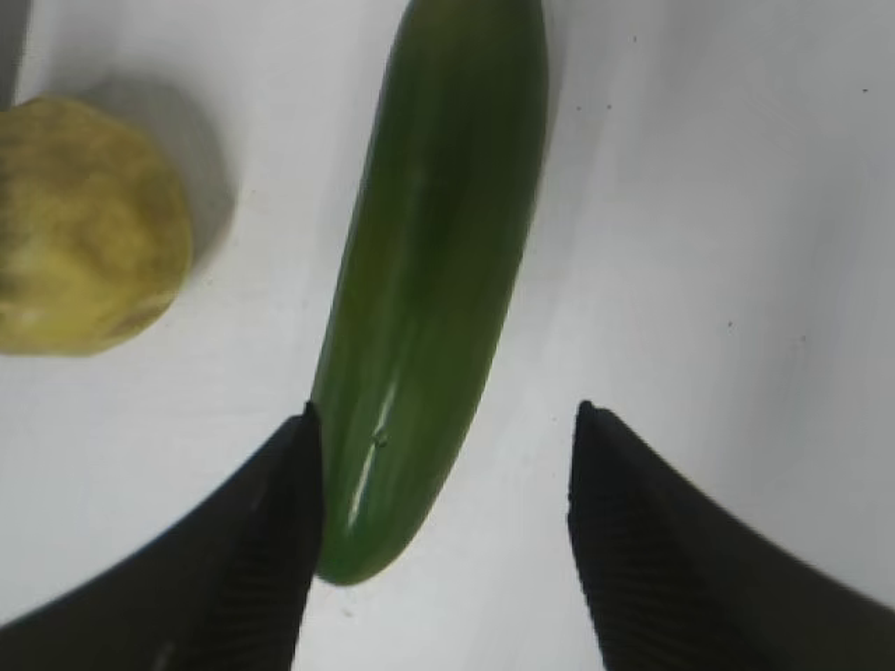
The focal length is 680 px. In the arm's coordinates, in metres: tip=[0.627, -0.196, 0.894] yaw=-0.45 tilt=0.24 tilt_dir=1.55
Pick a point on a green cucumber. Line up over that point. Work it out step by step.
Green cucumber: pixel (445, 199)
Spot straight below the gripper: (463, 355)
Error right in the image ≈ -0.004 m
Error up in the image ≈ 0.041 m
Image right, in the arm's axes = (cos(yaw), sin(yaw)) = (cos(-0.45), sin(-0.45)) = (0.900, -0.435)
Image up, in the arm's axes = (-sin(yaw), cos(yaw)) = (0.435, 0.900)
Move = error right × image right + error up × image up = -0.004 × (0.900, -0.435) + 0.041 × (0.435, 0.900) = (0.014, 0.039) m
Target = tip + move = (0.627, -0.196) + (0.014, 0.039) = (0.641, -0.157) m
Distance to move = √(0.014² + 0.039²) = 0.041 m
Lined up before the move (within 0.02 m)? 0.041 ≥ 0.02, so no
